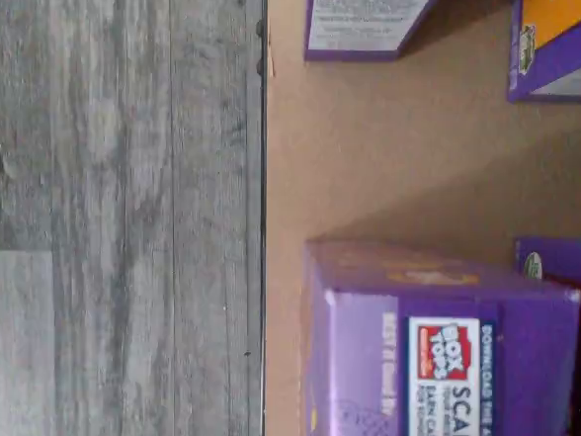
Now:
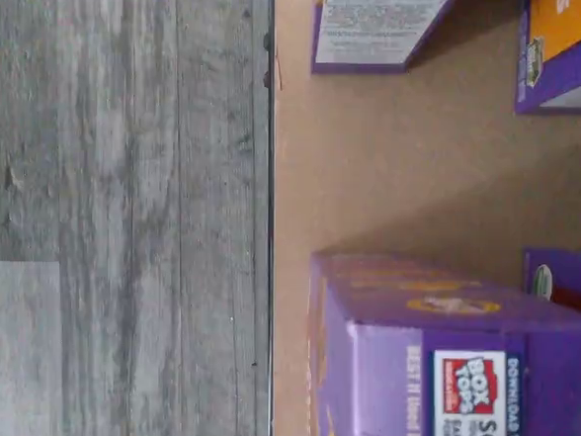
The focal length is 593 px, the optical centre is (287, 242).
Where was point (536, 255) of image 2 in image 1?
[528, 243]
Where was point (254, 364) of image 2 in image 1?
[246, 353]
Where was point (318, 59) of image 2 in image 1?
[311, 46]
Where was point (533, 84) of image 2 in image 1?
[524, 72]
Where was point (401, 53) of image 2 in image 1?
[394, 40]
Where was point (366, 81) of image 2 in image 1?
[359, 68]
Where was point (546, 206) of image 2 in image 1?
[539, 194]
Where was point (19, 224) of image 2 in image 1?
[11, 213]
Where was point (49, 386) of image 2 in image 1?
[42, 375]
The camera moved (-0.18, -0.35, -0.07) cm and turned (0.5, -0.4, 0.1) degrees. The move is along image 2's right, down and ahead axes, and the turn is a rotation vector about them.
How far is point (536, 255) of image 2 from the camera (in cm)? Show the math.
In image 1: (528, 243)
Lens distortion: small
Corrected for the turn = (528, 243) rotated by (-0.5, 0.4, -0.1) degrees = (533, 248)
Disparity in y = 248 - 255 = -7 px, too small to triangulate
Estimated depth ~ 29.1 cm
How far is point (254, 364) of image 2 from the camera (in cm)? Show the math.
In image 1: (246, 353)
Lens distortion: small
Corrected for the turn = (246, 353) rotated by (-0.5, 0.4, -0.1) degrees = (250, 358)
Disparity in y = 358 - 364 = -6 px, too small to triangulate
Estimated depth ~ 38.3 cm
